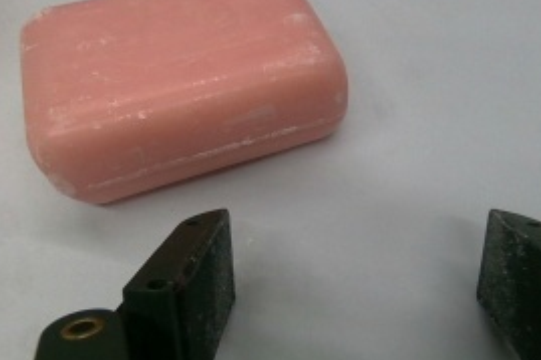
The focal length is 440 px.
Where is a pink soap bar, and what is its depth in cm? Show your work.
Position in the image: (184, 79)
Edge pixels: (24, 116), (335, 50)
Size in pixels = √((335 − 24)² + (116 − 50)²) = 318 px
Physical size ≈ 7.4 cm
Depth = focal length × physical size ÷ size in pixels = 440 × 7.4 ÷ 318 = 10.2 cm
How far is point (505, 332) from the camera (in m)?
0.083
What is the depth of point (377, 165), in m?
0.125
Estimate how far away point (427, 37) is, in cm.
15.1
